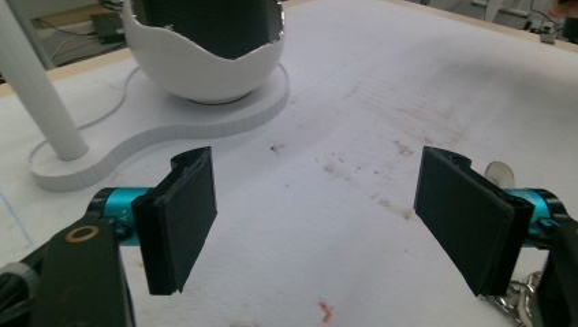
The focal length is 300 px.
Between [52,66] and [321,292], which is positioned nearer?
[321,292]

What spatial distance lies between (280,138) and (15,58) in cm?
18.7

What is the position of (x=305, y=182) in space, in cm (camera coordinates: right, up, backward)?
(1.3, -1.5, -23.6)

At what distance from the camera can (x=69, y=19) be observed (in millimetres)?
2000

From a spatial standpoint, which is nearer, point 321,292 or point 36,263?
point 36,263

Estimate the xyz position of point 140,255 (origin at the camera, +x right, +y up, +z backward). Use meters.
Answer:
(-0.094, -0.058, -0.186)

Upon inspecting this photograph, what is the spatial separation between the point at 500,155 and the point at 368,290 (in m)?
0.195

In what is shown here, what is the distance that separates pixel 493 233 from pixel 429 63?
0.390 m

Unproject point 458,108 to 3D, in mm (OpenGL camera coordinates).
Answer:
(186, 60, -324)

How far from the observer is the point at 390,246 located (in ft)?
0.651

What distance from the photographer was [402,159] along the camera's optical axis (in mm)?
261

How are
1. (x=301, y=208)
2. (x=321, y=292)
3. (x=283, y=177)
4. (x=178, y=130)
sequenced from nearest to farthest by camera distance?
(x=321, y=292), (x=301, y=208), (x=283, y=177), (x=178, y=130)

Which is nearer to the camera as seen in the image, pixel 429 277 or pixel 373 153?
pixel 429 277

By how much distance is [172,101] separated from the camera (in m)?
0.283

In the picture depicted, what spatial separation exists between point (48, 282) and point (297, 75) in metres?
0.335

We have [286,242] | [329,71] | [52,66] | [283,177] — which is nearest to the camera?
[286,242]

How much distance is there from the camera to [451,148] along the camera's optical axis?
27.4 cm

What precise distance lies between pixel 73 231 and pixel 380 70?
380mm

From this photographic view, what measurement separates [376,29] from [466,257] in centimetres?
47.9

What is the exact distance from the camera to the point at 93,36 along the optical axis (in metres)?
1.930

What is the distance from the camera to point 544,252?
19.8 centimetres

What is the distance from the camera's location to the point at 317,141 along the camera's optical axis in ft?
0.894

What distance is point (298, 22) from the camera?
1.595 ft
